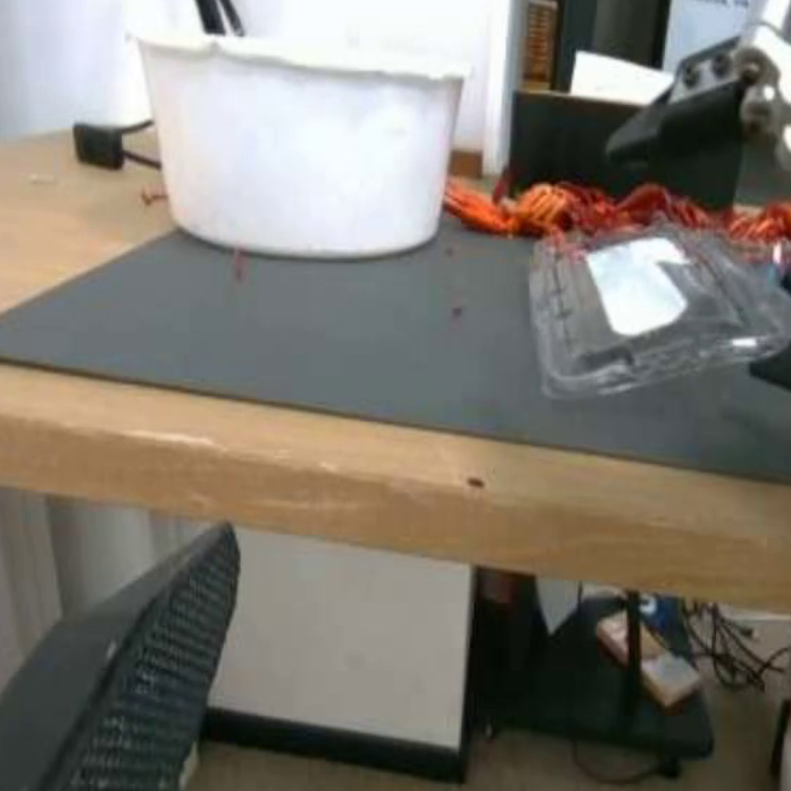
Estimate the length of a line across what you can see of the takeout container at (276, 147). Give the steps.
Physical size ≈ 18.3 cm
Edges: (159, 136), (448, 164)
Apparent size = √((448 − 159)² + (164 − 136)²) = 290 px
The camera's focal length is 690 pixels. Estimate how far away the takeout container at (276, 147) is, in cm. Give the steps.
Distance = focal length × physical size / apparent size = 690 × 18.3 / 290 = 43.5 cm
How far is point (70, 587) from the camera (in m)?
1.094
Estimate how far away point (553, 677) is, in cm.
125.8
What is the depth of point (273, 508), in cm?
24.0
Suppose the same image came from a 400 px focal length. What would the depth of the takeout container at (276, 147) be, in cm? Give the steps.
Distance = focal length × physical size / apparent size = 400 × 18.3 / 290 = 25.2 cm
